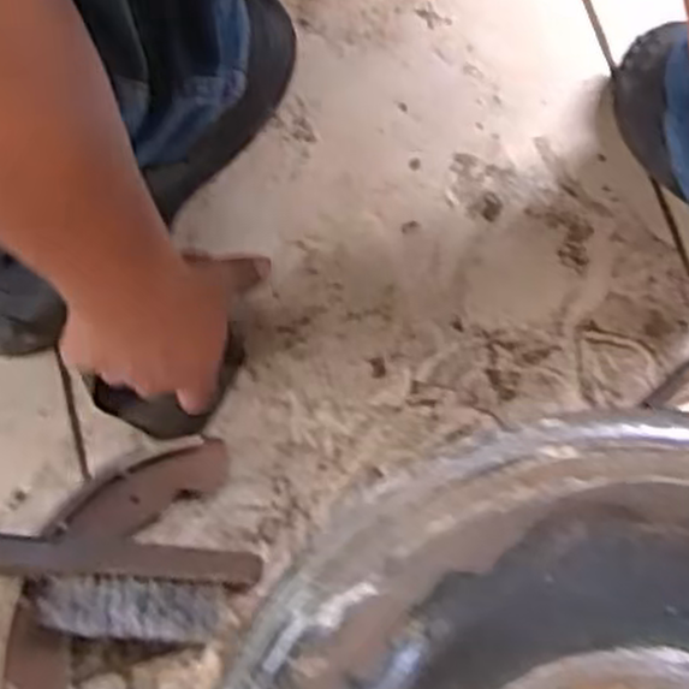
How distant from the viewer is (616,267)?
23.42 inches

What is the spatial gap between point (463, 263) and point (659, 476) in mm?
340

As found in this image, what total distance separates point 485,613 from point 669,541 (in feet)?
0.204

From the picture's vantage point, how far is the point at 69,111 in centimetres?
32.7

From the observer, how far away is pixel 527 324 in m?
0.597

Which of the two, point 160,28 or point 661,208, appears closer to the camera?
point 160,28

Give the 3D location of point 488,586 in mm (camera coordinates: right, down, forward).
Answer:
(47, 75, 314)

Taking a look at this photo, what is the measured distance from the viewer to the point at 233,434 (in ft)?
1.990

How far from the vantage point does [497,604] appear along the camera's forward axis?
0.310 meters

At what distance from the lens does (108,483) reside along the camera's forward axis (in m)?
0.583

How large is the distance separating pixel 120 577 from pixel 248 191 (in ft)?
0.801

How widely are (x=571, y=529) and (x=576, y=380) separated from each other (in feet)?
0.998

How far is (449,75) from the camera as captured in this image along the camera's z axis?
2.019ft

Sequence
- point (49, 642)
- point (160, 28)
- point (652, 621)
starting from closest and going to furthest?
point (652, 621) → point (160, 28) → point (49, 642)

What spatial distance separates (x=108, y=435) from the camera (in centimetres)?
61.3

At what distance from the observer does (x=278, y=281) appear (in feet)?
2.003

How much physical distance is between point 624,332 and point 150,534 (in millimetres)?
318

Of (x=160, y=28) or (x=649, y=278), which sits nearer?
(x=160, y=28)

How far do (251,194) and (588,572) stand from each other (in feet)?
1.267

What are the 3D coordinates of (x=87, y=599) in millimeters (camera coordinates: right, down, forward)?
(-139, 134, 550)

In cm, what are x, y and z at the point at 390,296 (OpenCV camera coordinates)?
(3.1, -3.3, 60.5)

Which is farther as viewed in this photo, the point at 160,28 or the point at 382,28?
the point at 382,28

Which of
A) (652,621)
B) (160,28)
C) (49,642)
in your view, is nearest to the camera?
(652,621)
